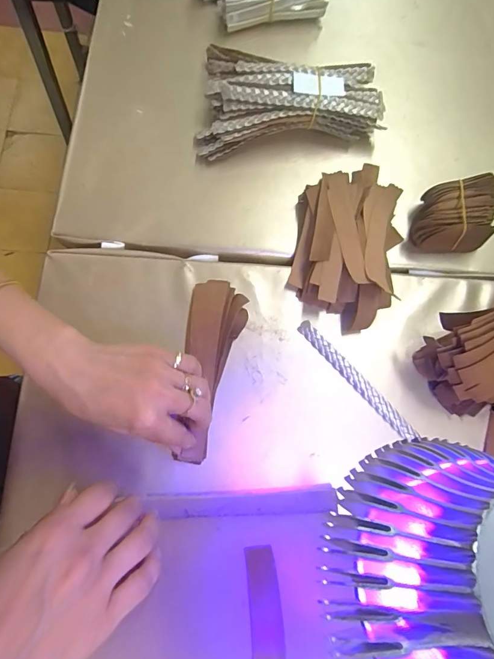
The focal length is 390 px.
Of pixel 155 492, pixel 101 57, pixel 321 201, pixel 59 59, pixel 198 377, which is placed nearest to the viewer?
pixel 198 377

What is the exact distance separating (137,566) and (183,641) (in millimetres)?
51

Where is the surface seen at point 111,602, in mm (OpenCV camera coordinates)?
(-78, 158, 224)

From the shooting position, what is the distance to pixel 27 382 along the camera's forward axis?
1.154ft

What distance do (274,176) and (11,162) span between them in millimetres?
1090

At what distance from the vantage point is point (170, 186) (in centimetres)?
42.1

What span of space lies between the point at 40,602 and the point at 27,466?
17.0 centimetres

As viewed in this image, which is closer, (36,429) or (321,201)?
(36,429)

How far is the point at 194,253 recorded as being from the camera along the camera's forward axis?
40.8cm

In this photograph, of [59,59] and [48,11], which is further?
[59,59]

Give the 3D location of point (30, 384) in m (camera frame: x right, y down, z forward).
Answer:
(-0.199, 0.050, 0.353)

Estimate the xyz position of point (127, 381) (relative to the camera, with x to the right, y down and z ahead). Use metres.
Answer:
(-0.088, 0.038, 0.284)

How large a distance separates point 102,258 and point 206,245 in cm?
10.7

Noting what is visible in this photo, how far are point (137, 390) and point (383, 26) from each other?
51.2 centimetres

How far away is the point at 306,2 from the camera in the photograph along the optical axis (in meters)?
0.438

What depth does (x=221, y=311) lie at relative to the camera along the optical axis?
1.219 ft

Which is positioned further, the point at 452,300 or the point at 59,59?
the point at 59,59

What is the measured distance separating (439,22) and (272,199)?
1.041ft

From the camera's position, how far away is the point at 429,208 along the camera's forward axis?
387mm

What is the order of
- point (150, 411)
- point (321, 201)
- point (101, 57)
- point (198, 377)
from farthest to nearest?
point (101, 57) > point (321, 201) > point (198, 377) > point (150, 411)

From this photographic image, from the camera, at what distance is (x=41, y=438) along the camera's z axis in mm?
352

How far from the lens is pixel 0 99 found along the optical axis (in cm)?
115.1

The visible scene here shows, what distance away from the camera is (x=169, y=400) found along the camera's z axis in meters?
0.289
